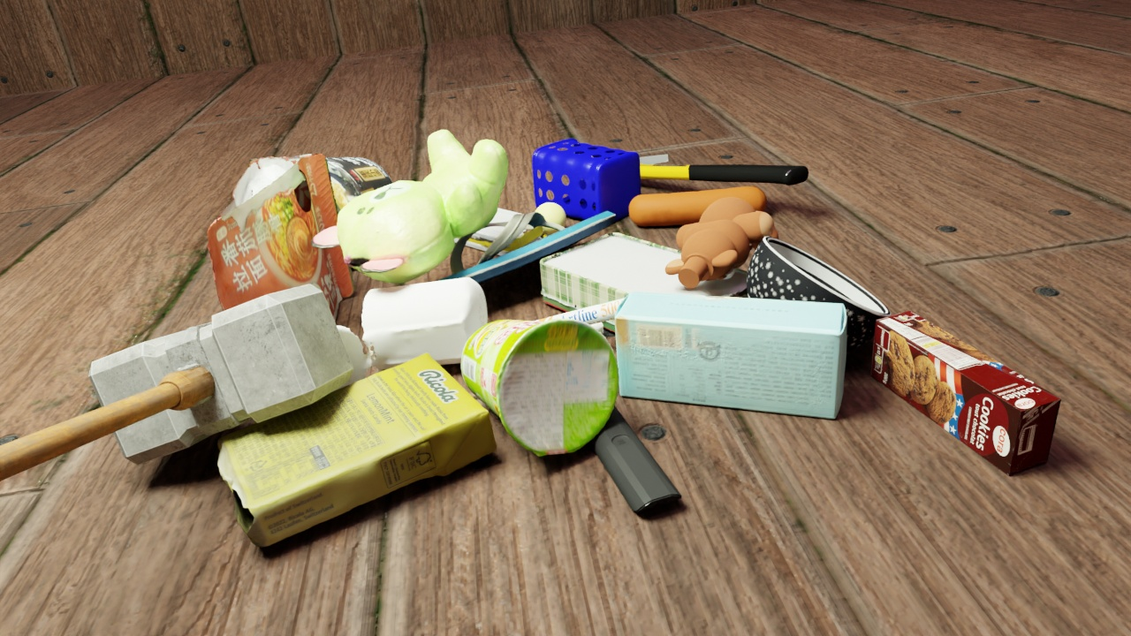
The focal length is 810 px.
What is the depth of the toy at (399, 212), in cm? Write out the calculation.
Opposite edges: (352, 267), (500, 143)
Real span ≈ 18.8 cm
Span in pixels = √((500 − 352)² + (267 − 143)²) = 193 px
Depth = focal length × real span / span in pixels = 810 × 18.8 / 193 = 78.9 cm
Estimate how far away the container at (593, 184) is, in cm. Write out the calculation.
Opposite edges: (533, 178), (641, 178)
Real span ≈ 13.8 cm
Span in pixels = 641 − 533 = 108 px
Depth = focal length × real span / span in pixels = 810 × 13.8 / 108 = 103.5 cm
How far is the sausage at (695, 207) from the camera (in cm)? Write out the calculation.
Opposite edges: (628, 212), (766, 201)
Real span ≈ 16.6 cm
Span in pixels = √((766 − 628)² + (212 − 201)²) = 138 px
Depth = focal length × real span / span in pixels = 810 × 16.6 / 138 = 97.4 cm
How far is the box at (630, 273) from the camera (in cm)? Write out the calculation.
Opposite edges: (540, 291), (745, 273)
Real span ≈ 19.7 cm
Span in pixels = √((745 − 540)² + (291 − 273)²) = 206 px
Depth = focal length × real span / span in pixels = 810 × 19.7 / 206 = 77.5 cm
